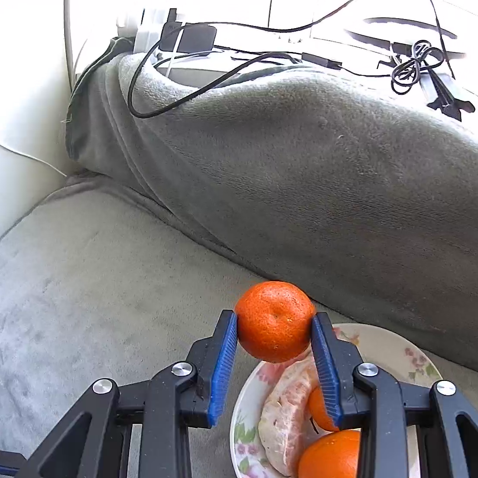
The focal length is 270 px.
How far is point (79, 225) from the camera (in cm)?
29.6
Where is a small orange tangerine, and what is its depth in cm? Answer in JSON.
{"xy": [275, 326], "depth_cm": 11.3}
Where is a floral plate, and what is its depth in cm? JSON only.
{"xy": [404, 354], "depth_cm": 19.7}
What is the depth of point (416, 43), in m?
0.171
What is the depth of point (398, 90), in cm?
18.3
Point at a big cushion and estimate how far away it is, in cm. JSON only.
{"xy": [356, 185], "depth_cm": 15.3}
